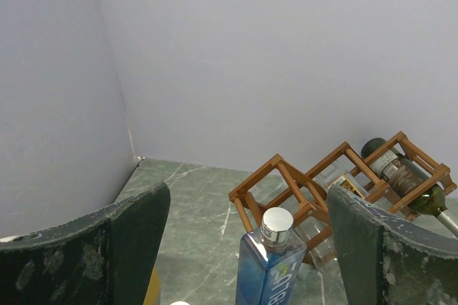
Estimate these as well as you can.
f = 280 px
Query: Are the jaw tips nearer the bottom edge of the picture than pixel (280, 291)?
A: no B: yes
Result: A: no
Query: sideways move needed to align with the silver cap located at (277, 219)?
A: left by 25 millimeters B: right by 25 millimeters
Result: B: right by 25 millimeters
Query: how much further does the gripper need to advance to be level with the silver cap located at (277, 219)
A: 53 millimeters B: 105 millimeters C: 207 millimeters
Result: A: 53 millimeters
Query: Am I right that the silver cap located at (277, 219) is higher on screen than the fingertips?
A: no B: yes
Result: A: no
